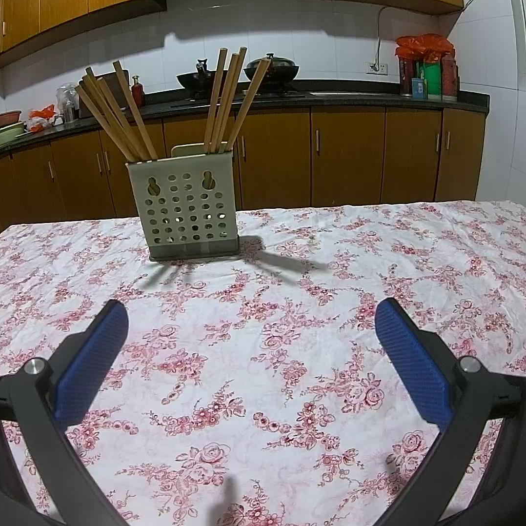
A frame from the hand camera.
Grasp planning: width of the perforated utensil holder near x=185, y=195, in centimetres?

Somewhere near 13 centimetres.

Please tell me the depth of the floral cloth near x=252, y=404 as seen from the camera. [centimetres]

Around 20 centimetres.

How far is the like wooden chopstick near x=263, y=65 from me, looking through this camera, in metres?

The depth is 0.28 metres.

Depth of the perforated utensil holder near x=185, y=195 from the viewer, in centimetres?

The depth is 37 centimetres.

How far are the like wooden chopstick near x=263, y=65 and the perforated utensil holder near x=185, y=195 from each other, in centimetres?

Roughly 18 centimetres.

